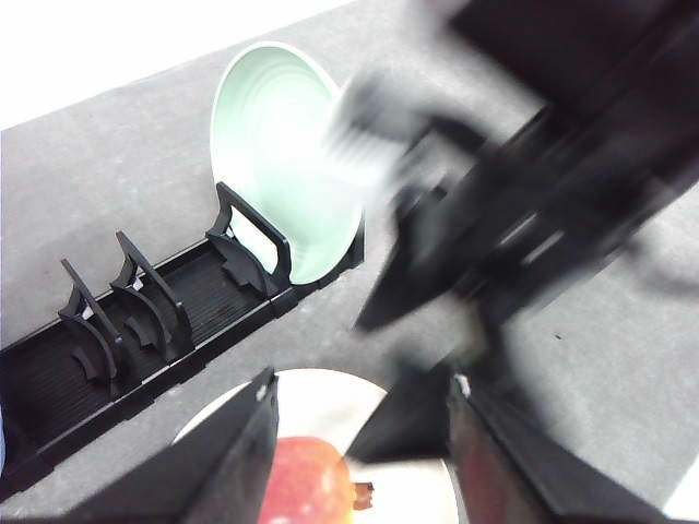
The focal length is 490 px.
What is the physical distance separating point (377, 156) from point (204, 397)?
25.6 centimetres

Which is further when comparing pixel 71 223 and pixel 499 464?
pixel 71 223

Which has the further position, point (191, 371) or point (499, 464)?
point (191, 371)

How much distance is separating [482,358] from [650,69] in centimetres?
11.4

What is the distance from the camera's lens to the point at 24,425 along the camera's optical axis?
0.372 meters

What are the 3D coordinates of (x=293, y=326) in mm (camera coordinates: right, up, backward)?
(-63, -59, -442)

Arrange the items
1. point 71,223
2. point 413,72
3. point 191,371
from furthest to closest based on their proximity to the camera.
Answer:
point 413,72 → point 71,223 → point 191,371

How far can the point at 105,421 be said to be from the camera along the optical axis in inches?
14.70

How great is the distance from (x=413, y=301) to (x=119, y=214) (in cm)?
43.5

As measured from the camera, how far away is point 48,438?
35.7 cm

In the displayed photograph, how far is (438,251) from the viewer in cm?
20.0

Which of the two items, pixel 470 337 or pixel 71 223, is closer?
pixel 470 337

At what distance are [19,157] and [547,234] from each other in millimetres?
644

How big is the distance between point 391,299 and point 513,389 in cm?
6.0

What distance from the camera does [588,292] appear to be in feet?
1.533

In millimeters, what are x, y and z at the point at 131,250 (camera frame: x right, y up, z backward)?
(-205, 9, -441)

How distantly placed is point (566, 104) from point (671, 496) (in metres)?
0.319

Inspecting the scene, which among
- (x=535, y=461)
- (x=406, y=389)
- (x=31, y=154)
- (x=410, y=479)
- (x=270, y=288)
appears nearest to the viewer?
(x=535, y=461)

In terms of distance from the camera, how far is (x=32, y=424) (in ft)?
1.226

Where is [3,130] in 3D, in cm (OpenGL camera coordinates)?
(-46.0, 16.8, -63.5)

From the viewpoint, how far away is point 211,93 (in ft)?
2.276

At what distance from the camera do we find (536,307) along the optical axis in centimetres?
19.5

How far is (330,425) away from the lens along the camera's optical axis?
377mm
